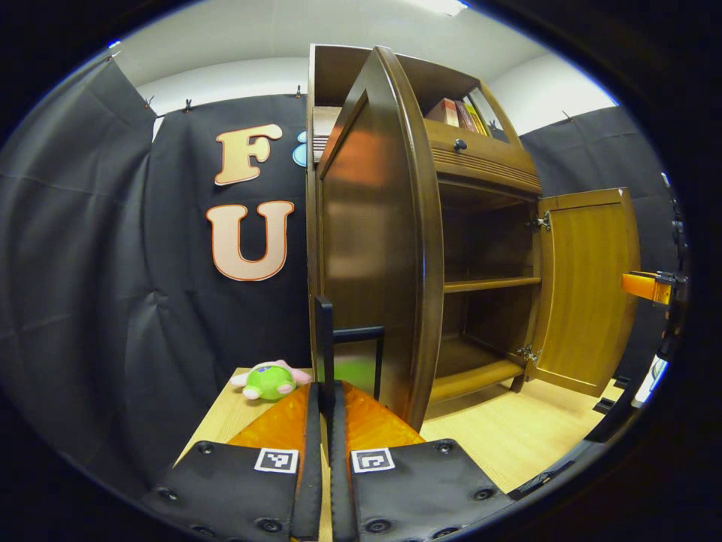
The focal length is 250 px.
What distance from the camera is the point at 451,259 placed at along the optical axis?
2.598 feet

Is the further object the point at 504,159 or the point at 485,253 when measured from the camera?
the point at 485,253

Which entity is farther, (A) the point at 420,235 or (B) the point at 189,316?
(B) the point at 189,316

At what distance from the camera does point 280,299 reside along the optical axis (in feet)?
2.647

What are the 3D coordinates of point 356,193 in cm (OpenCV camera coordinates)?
(-0.3, -7.6, 20.1)

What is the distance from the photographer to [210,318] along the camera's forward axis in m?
0.762

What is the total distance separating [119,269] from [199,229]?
1.166 ft

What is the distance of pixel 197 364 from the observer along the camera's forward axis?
735 millimetres

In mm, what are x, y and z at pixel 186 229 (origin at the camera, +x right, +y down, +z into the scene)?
(-661, -185, 731)

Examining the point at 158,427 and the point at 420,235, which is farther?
the point at 158,427

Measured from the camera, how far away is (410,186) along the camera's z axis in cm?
11.5

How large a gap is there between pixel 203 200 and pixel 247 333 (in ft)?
2.000

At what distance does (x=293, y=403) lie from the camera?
0.102 metres

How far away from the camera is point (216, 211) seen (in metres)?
0.728

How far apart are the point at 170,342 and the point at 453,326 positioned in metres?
1.071

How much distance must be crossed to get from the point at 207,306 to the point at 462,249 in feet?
3.144

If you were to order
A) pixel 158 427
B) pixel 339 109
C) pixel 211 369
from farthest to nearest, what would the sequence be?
1. pixel 211 369
2. pixel 158 427
3. pixel 339 109

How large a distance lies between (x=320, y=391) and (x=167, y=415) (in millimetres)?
951

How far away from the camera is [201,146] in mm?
725

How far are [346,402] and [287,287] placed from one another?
743 mm

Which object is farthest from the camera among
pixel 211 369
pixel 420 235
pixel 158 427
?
pixel 211 369

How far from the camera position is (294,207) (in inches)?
30.66

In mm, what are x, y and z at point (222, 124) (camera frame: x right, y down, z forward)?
(-577, -756, 749)
